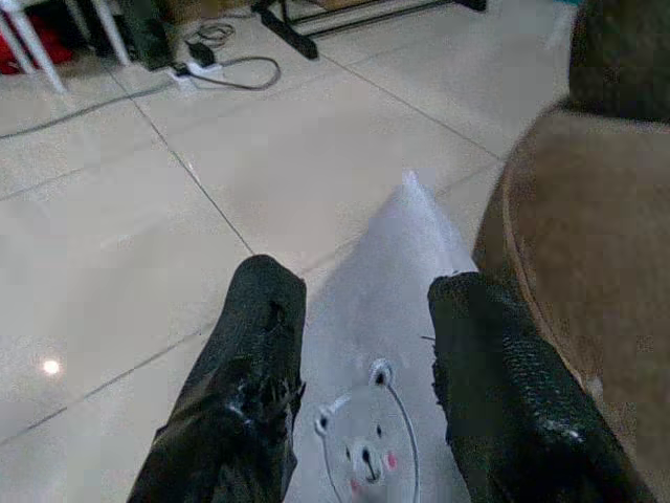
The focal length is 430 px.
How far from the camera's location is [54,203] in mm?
879

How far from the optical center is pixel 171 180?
90.5 centimetres

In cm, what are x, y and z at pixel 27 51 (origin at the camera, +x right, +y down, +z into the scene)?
(-92.4, -58.1, 125.1)

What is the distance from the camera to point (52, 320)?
0.70 metres

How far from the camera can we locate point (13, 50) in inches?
48.18

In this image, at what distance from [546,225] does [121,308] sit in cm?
66.9

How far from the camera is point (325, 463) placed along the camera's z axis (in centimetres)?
25.1

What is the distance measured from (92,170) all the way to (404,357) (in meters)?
0.95

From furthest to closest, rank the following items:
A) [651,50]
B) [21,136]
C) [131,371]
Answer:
[21,136] > [131,371] > [651,50]

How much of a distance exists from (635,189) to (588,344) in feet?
0.39

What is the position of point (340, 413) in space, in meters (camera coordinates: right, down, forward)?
(0.001, 0.099, 0.253)

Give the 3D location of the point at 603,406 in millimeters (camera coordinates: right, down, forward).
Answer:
(123, 74, 197)

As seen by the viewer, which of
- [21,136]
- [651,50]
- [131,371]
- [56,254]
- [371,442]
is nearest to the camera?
[371,442]

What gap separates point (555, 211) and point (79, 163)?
39.97 inches

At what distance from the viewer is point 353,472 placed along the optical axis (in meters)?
0.23

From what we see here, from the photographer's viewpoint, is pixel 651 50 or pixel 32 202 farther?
pixel 32 202

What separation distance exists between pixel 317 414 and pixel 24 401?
57.2 centimetres

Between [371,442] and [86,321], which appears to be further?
[86,321]

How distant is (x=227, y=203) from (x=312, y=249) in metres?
0.22

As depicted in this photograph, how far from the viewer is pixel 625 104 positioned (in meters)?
0.33

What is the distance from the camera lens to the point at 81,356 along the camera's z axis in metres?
0.65

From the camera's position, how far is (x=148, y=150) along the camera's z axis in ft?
3.21

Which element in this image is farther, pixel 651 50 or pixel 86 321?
pixel 86 321
